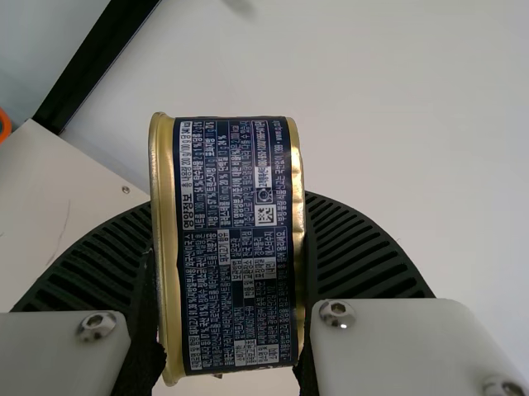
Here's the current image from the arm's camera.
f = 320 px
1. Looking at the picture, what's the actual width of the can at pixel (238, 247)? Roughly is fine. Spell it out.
five centimetres
